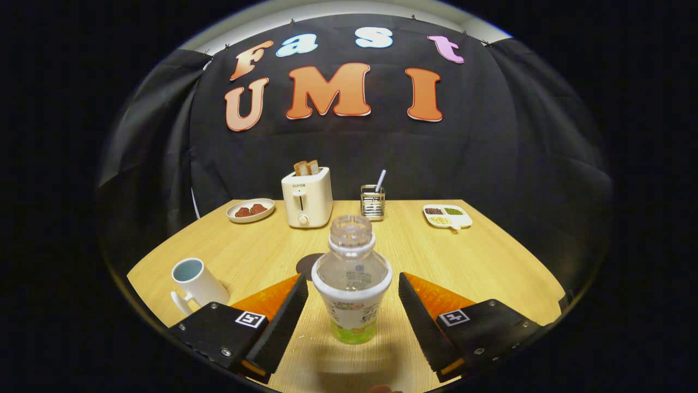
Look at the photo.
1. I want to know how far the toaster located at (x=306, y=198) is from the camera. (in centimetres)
45.6 cm.
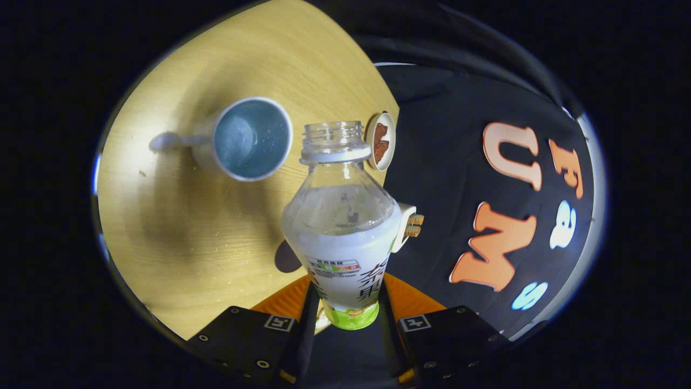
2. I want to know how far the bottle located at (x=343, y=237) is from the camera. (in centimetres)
7.0 cm.
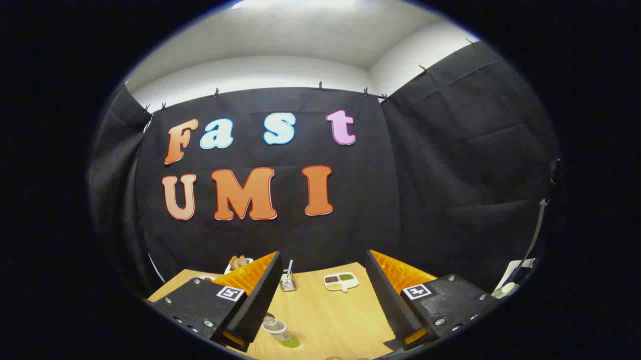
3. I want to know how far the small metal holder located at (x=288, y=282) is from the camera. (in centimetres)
60.7 cm.
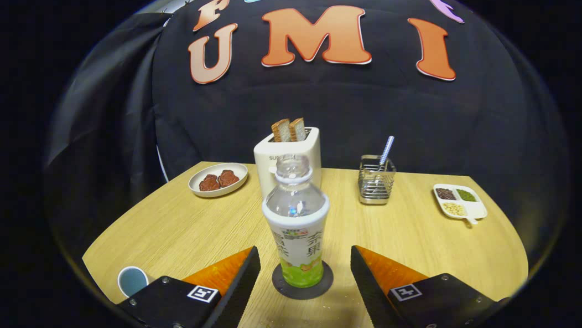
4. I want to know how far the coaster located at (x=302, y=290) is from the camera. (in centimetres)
19.1 cm.
